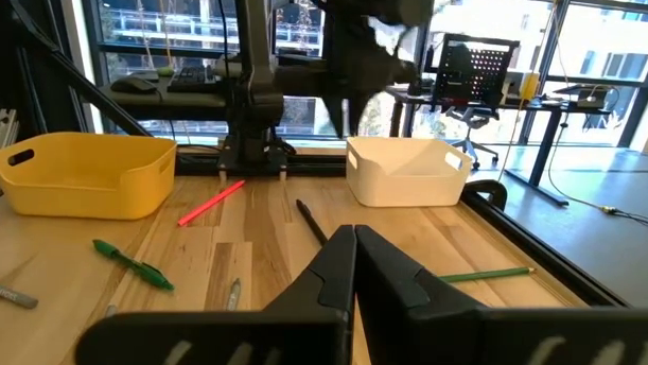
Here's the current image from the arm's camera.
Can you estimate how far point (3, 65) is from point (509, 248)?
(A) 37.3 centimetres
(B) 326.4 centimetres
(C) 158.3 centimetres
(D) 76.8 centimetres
(D)
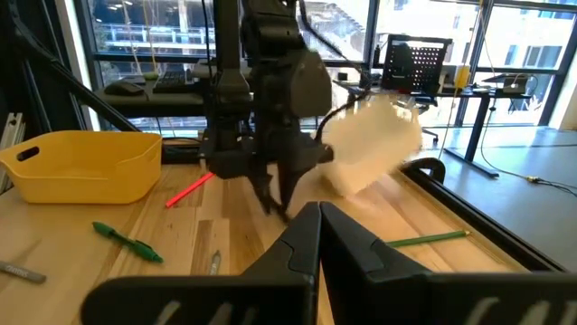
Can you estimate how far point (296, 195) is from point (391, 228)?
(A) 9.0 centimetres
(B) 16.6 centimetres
(B)
